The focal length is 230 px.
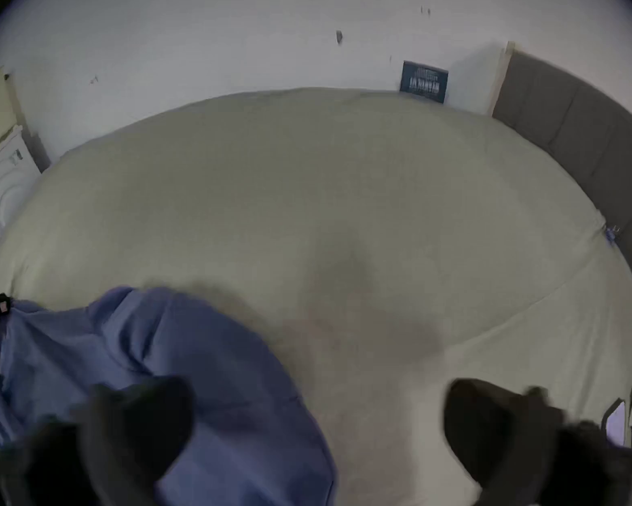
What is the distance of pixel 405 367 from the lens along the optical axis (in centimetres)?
13.4

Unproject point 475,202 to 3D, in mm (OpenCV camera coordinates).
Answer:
(197, -66, 236)

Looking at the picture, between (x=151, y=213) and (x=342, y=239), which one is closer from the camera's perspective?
(x=342, y=239)

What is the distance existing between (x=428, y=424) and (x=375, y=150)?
33.0 centimetres

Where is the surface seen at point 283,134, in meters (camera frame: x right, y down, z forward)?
(-0.055, -0.201, 0.356)

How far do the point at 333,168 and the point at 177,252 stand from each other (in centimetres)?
20.2

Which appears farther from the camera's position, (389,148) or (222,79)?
(222,79)

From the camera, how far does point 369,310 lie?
0.160 meters

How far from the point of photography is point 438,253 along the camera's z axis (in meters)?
0.190

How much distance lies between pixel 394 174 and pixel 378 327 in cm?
19.7

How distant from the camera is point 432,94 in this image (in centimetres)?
64.1

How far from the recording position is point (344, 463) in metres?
0.098

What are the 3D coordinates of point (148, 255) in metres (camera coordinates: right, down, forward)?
(-0.174, 0.000, 0.198)

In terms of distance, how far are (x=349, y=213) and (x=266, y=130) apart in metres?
0.270

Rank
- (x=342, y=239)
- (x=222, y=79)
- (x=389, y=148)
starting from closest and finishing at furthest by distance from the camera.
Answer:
1. (x=342, y=239)
2. (x=389, y=148)
3. (x=222, y=79)

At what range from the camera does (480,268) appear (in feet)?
0.585

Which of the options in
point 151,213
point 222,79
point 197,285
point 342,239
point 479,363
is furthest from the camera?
point 222,79

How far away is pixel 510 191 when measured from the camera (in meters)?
0.252

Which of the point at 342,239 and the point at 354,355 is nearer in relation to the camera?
the point at 354,355

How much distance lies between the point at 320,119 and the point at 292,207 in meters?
0.274

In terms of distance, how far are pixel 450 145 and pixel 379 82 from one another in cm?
49.5

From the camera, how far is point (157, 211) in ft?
0.792

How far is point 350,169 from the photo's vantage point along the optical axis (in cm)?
27.5
